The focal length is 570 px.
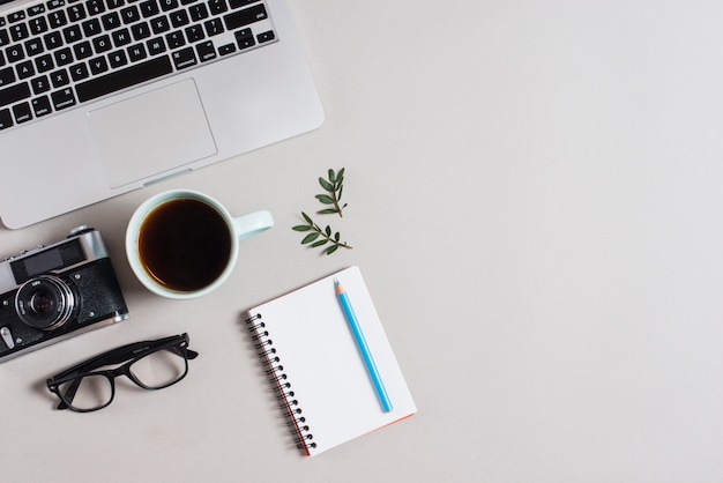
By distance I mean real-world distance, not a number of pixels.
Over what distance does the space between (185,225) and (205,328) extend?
0.16 m

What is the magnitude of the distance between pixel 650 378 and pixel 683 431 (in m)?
0.09

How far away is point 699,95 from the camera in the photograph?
82 cm

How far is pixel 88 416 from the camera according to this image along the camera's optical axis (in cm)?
79

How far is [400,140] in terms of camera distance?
801 millimetres

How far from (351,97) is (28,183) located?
0.45 metres

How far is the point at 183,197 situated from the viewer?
0.71m

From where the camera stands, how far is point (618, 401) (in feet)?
2.68

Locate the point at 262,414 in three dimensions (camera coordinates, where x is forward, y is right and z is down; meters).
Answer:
(0.80, -0.14, 0.24)

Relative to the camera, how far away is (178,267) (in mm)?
729

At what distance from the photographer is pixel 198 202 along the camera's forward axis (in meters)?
0.72

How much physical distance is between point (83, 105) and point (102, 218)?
151 millimetres

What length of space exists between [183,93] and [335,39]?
0.22 meters

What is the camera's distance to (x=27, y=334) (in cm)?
75

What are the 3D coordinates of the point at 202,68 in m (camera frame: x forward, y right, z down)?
(0.75, -0.21, -0.23)

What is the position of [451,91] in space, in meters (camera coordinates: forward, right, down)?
(0.80, 0.13, -0.21)

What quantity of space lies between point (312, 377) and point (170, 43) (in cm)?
49

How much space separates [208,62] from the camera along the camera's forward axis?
75 cm
